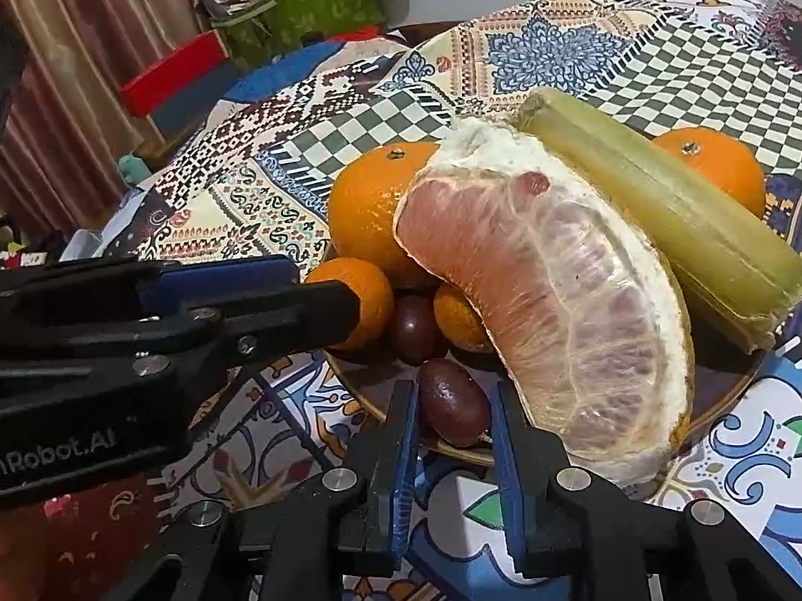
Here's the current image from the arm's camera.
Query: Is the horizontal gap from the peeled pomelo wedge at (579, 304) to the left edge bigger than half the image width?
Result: yes
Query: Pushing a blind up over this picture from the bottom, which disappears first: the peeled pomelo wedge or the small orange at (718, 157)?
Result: the peeled pomelo wedge
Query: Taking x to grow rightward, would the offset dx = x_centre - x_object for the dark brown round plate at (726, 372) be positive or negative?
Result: negative
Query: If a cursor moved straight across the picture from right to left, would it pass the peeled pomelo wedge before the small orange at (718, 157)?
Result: no
